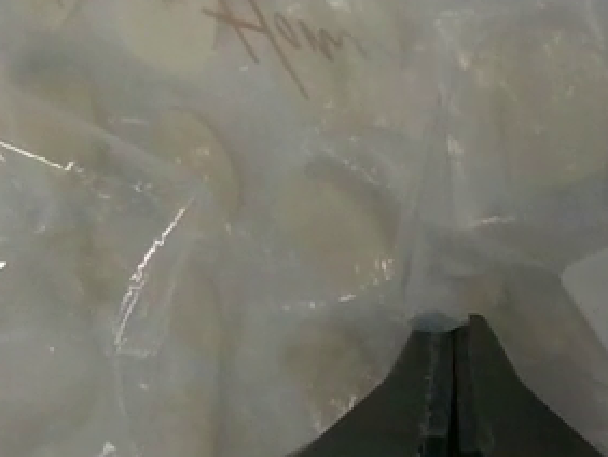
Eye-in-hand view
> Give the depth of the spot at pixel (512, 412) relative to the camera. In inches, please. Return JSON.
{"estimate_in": 3.6}
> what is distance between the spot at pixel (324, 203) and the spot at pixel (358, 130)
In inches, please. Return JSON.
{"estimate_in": 0.7}
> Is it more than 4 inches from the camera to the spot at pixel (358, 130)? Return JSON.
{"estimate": true}
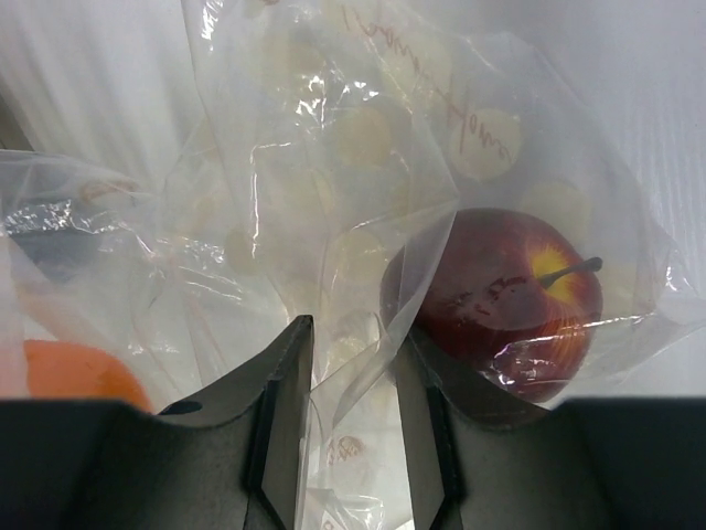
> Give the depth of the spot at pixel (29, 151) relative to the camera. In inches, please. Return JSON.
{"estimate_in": 10.7}
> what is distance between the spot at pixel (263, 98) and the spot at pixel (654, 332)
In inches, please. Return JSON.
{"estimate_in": 8.5}
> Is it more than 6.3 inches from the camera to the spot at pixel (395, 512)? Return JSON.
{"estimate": true}
